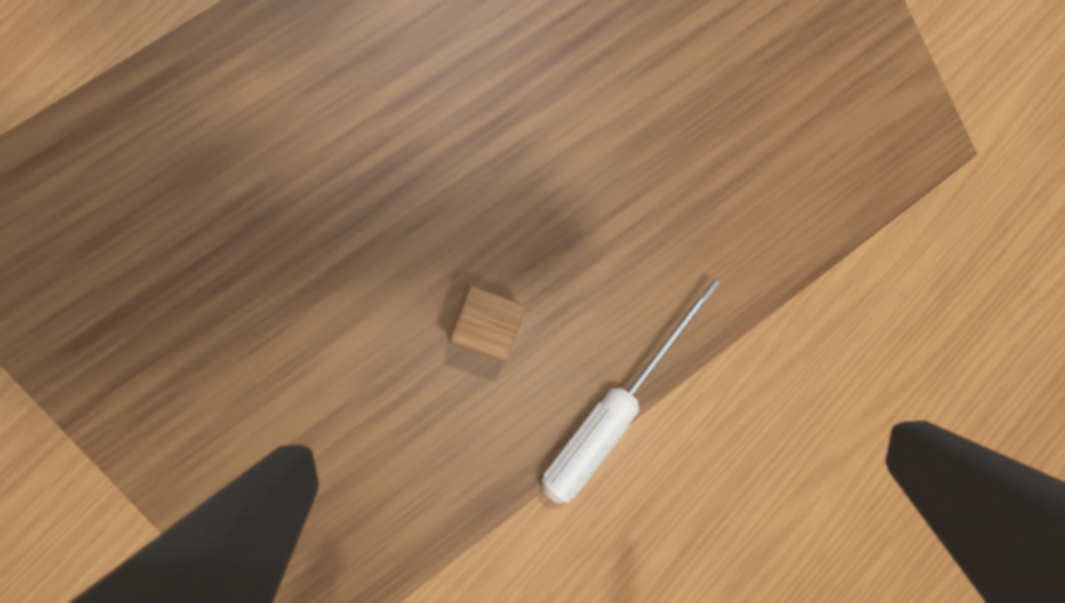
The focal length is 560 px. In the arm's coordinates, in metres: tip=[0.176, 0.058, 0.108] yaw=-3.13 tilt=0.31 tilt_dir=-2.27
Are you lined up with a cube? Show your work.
Cube: at (486, 323)
Spot straight below the gripper: (506, 347)
Gap right in the picture ≈ -0.007 m
Gap up in the picture ≈ 0.010 m
Picture right, in the arm's axes = (cos(yaw), sin(yaw)) = (cos(-3.13), sin(-3.13)) = (-1.000, -0.012)
Picture up, in the arm's axes = (-sin(yaw), cos(yaw)) = (0.012, -1.000)
Move = gap right × picture right + gap up × picture up = -0.007 × (-1.000, -0.012) + 0.010 × (0.012, -1.000) = (0.007, -0.010) m
Target = tip + move = (0.176, 0.058) + (0.007, -0.010) = (0.183, 0.048) m
Distance to move = √(0.007² + (-0.010)²) = 0.012 m
Lined up (within 0.02 m)? 0.012 < 0.02, so yes
